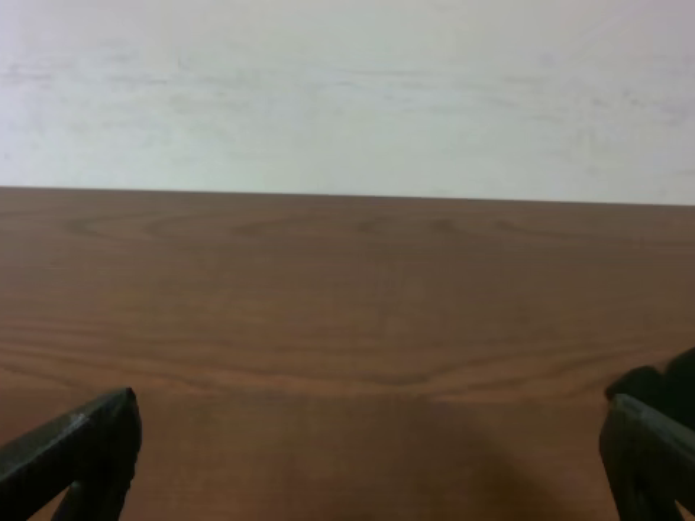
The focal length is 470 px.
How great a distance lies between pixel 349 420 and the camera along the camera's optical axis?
1.004 feet

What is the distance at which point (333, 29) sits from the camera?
52.1cm

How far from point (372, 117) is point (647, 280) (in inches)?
13.66

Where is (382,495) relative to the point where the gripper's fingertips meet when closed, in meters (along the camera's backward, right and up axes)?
(-0.166, 0.015, -0.097)

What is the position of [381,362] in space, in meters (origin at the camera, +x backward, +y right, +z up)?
(-0.352, 0.026, -0.077)

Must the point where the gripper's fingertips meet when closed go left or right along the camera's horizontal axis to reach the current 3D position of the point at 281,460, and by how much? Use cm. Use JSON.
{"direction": "left", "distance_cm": 4.3}

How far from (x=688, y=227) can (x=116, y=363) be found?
0.62m

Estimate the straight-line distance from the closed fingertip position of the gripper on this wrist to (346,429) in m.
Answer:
0.22

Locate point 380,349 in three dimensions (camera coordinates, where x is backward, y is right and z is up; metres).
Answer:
(-0.364, 0.026, -0.069)

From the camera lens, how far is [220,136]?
590mm

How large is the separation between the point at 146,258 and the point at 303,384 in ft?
0.80

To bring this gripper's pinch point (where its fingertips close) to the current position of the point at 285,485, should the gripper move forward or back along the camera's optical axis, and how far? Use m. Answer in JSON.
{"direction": "forward", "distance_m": 0.173}

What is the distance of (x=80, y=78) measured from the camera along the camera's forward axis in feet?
1.87

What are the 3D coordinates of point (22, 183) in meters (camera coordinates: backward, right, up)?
(-0.640, -0.431, 0.103)

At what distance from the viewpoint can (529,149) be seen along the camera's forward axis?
56.8 cm

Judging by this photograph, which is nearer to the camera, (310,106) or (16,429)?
(16,429)

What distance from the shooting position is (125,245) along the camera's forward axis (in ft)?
1.66

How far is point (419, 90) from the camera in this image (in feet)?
1.78

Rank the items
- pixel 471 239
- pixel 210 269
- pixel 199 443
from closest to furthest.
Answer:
1. pixel 199 443
2. pixel 210 269
3. pixel 471 239

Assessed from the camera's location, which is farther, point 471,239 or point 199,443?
point 471,239

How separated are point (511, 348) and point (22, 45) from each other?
0.62 meters

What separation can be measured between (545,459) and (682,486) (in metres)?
0.23

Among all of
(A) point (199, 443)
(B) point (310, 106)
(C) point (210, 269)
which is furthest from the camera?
(B) point (310, 106)

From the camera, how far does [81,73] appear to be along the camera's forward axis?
1.854ft

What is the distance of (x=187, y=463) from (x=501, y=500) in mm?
182

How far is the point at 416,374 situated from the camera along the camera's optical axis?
1.120ft

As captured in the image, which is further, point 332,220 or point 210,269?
point 332,220
